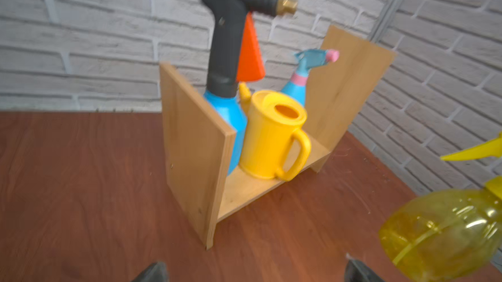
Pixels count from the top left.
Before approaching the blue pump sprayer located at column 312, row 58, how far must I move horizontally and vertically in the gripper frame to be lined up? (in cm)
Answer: 9.4 cm to the right / 8.4 cm up
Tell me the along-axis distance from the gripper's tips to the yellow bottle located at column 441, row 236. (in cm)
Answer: 9.2 cm
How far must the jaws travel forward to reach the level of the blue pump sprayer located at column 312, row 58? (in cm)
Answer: 30.4 cm
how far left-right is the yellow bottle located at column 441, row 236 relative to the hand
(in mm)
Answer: 206 mm to the right
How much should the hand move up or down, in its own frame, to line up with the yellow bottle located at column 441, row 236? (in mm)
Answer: 80 mm down
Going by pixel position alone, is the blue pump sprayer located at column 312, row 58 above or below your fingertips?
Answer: above
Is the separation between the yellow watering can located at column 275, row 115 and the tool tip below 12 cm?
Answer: no
